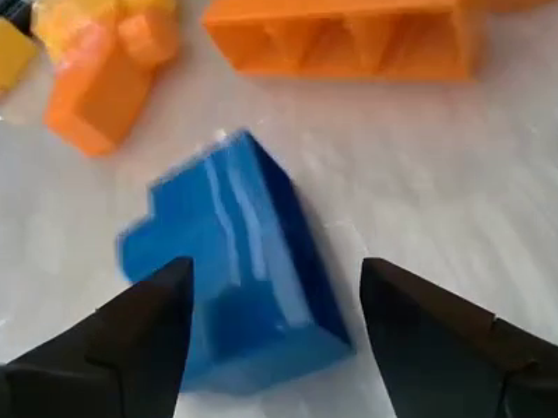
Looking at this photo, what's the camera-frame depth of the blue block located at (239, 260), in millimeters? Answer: 113 millimeters
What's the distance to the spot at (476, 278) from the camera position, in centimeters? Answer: 12.1 centimeters
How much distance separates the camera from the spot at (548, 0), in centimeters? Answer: 14.7 centimeters
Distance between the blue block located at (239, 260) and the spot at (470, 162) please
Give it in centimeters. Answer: 7.2 centimeters
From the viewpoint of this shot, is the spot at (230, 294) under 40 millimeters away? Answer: no
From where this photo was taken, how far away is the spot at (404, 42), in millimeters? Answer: 157 millimeters
